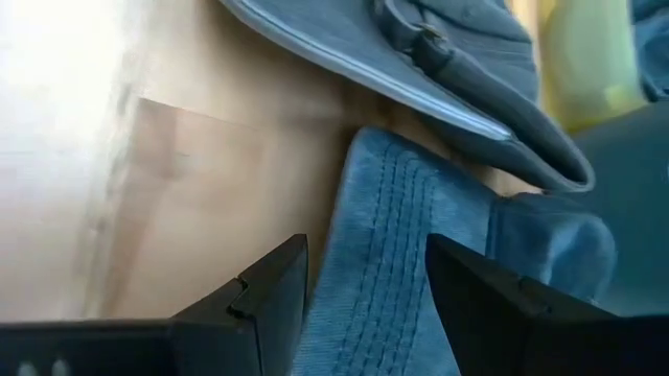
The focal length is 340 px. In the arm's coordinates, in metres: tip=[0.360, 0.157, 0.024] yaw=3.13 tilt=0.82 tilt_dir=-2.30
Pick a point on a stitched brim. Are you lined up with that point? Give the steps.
Stitched brim: at (410, 197)
Spot straight below the gripper: (351, 247)
Error right in the picture ≈ 0.025 m
Error up in the picture ≈ 0.019 m
Picture right, in the arm's axes = (cos(yaw), sin(yaw)) = (cos(3.13), sin(3.13)) = (-1.000, 0.012)
Picture up, in the arm's axes = (-sin(yaw), cos(yaw)) = (-0.012, -1.000)
Move = error right · picture right + error up · picture up = 0.025 · (-1.000, 0.012) + 0.019 · (-0.012, -1.000) = (-0.025, -0.019) m
New position = tip + move = (0.360, 0.157) + (-0.025, -0.019) = (0.335, 0.138) m
Distance to move = √((-0.025)² + (-0.019)²) = 0.031 m
Lined up (within 0.02 m)? 0.031 ≥ 0.02, so no
